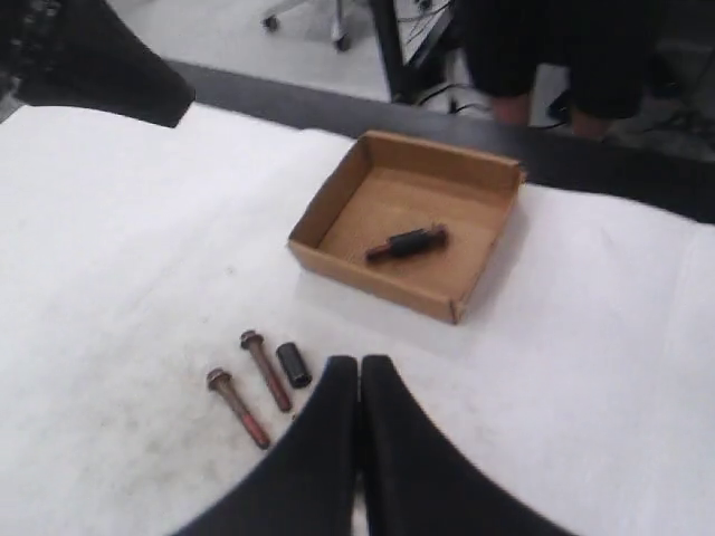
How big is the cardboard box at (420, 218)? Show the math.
Real size: about 16.1 cm
Endpoints: (326, 182), (493, 246)
Size in pixels = sqrt((493 - 326)^2 + (246 - 182)^2) = 179 px
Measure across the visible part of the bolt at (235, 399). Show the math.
Real size: about 7.1 cm
Endpoints: (211, 372), (269, 439)
Size in pixels = sqrt((269 - 211)^2 + (439 - 372)^2) = 89 px
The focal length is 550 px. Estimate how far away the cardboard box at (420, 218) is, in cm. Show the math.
Distance = focal length * real size / size in pixels = 550 * 16.1 / 179 = 49.5 cm
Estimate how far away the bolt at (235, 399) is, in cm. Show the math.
Distance = focal length * real size / size in pixels = 550 * 7.1 / 89 = 43.9 cm
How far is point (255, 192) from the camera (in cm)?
56.6
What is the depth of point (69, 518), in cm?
39.8
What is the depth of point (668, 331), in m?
0.399
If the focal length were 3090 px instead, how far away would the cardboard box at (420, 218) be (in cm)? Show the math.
Distance = focal length * real size / size in pixels = 3090 * 16.1 / 179 = 277.9 cm
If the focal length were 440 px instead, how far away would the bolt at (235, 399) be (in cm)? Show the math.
Distance = focal length * real size / size in pixels = 440 * 7.1 / 89 = 35.1 cm
